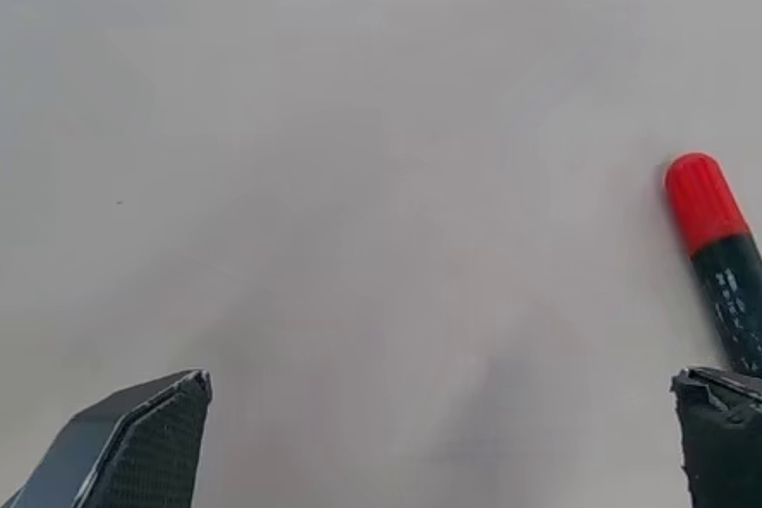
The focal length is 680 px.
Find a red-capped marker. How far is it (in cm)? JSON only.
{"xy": [738, 290], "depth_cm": 18.3}
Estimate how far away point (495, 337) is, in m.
0.159
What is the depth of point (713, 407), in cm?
8.6
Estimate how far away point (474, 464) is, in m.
0.143
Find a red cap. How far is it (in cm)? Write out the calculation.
Position in the image: (704, 205)
Edge pixels: (672, 211), (730, 189)
Size in pixels = √((730 − 672)² + (211 − 189)²) = 62 px
Real size ≈ 1.7 cm
Distance = focal length × real size ÷ size in pixels = 680 × 1.7 ÷ 62 = 18.6 cm
